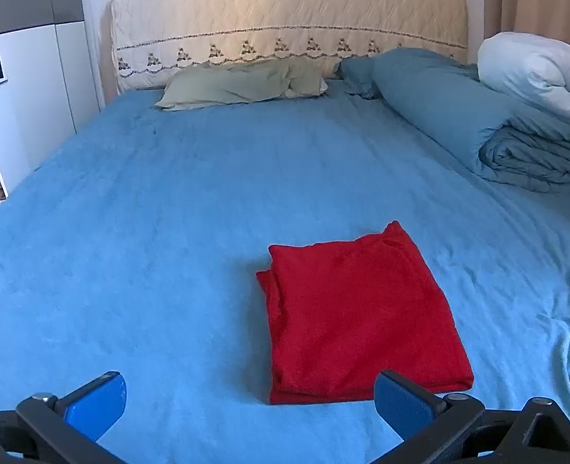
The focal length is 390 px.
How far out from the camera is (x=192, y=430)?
12.30 inches

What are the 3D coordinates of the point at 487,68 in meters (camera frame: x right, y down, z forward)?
(0.596, -0.497, 0.949)

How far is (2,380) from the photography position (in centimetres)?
33.8

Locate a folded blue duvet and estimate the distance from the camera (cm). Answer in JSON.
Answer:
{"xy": [513, 135], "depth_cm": 75.4}

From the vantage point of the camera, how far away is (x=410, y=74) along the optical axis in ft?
3.738

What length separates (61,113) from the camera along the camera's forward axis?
1.394 metres

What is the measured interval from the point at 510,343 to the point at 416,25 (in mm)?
1834

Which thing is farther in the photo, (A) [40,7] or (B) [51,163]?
(A) [40,7]

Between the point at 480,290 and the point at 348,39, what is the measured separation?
5.330 feet

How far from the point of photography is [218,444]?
30.0cm

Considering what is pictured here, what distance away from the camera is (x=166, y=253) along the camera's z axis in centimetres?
56.4

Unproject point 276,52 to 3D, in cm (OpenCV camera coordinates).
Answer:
(-2.5, -87.4, 172.2)

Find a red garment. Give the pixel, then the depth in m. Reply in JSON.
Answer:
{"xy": [357, 315], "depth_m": 0.421}

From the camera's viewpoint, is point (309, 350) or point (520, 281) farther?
point (520, 281)

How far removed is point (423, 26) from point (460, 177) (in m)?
1.364

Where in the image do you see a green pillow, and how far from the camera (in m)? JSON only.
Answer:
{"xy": [238, 85], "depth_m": 1.402}

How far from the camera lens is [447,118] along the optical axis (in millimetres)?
895

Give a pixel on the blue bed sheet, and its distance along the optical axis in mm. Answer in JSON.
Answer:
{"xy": [151, 238], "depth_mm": 604}

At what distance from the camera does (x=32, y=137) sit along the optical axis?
3.808 ft

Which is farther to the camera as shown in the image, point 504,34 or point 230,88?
point 230,88

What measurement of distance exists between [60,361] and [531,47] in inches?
43.85
